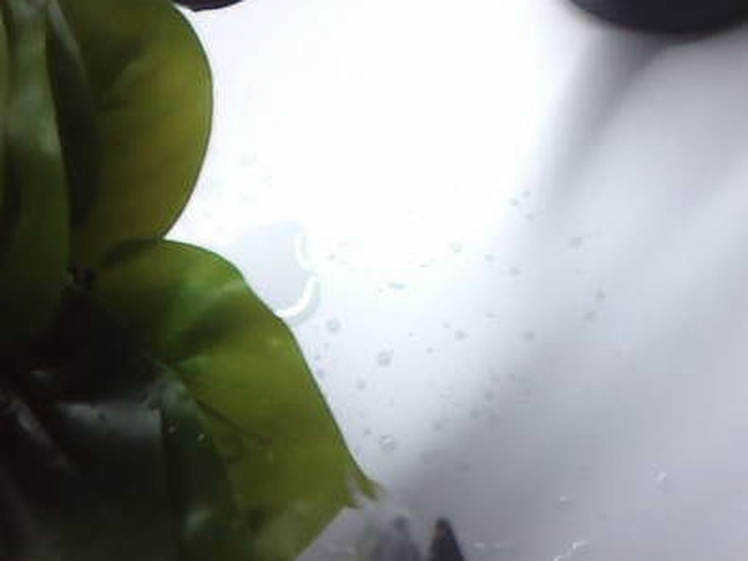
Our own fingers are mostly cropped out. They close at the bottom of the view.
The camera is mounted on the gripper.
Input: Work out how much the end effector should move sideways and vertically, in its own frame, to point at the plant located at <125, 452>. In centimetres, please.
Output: 6.1 centimetres left and 3.8 centimetres down
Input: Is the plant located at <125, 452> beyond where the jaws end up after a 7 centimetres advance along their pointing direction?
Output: no
